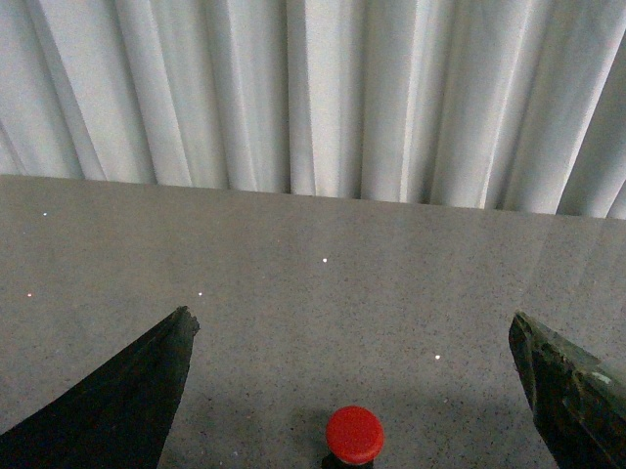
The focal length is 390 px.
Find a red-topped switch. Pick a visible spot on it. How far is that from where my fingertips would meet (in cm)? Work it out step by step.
Where the fingertips would meet: pixel (347, 322), depth ≈ 10.2 cm
Red-topped switch: pixel (354, 432), depth ≈ 23.0 cm
Forward = object depth - fingertip depth = 23.0 - 10.2 = 12.8 cm
Right of the fingertips ≈ 1.6 cm
Down from the fingertips ≈ 9.2 cm
Straight-line distance = √(forward² + right² + down²) = √(12.8² + 1.6² + 9.2²) = 15.8 cm
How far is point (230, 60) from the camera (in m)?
0.617
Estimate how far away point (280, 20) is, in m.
0.603
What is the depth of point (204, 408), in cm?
34.8
